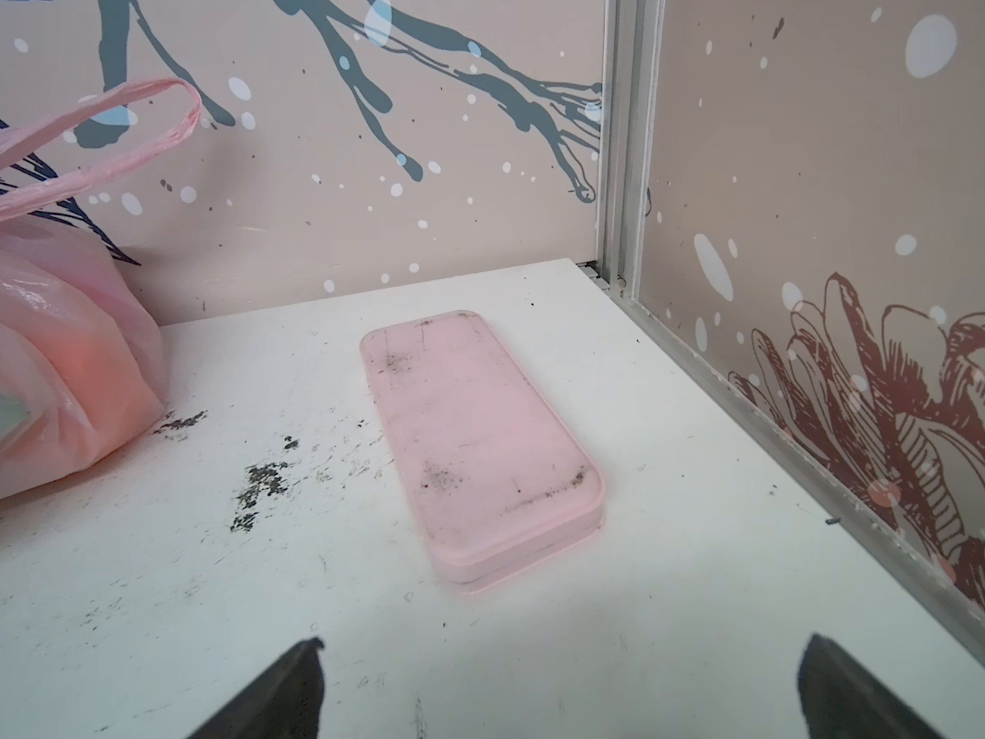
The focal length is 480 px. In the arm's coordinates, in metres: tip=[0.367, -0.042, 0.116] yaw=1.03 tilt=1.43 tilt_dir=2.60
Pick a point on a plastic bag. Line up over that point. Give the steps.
Plastic bag: at (21, 342)
Where the gripper would land: below the picture
Gap right in the picture ≈ -0.259 m
Gap up in the picture ≈ 0.155 m
Picture right, in the arm's axes = (cos(yaw), sin(yaw)) = (cos(1.03), sin(1.03)) = (0.515, 0.857)
Picture up, in the arm's axes = (-sin(yaw), cos(yaw)) = (-0.857, 0.515)
Move = gap right · picture right + gap up · picture up = -0.259 · (0.515, 0.857) + 0.155 · (-0.857, 0.515) = (-0.266, -0.142) m
Target = tip + move = (0.367, -0.042) + (-0.266, -0.142) = (0.101, -0.184) m
Length of the move = √((-0.266)² + (-0.142)²) = 0.302 m
Lined up already (within 0.02 m)? 0.302 ≥ 0.02, so no
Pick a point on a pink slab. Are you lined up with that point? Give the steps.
Pink slab: at (503, 482)
Where the gripper would land: below the picture
Gap right in the picture ≈ -0.027 m
Gap up in the picture ≈ 0.117 m
Picture right, in the arm's axes = (cos(yaw), sin(yaw)) = (cos(1.03), sin(1.03)) = (0.515, 0.857)
Picture up, in the arm's axes = (-sin(yaw), cos(yaw)) = (-0.857, 0.515)
Move = gap right · picture right + gap up · picture up = -0.027 · (0.515, 0.857) + 0.117 · (-0.857, 0.515) = (-0.114, 0.037) m
Target = tip + move = (0.367, -0.042) + (-0.114, 0.037) = (0.253, -0.005) m
Length of the move = √((-0.114)² + 0.037²) = 0.120 m
Lined up (within 0.02 m)? 0.120 ≥ 0.02, so no
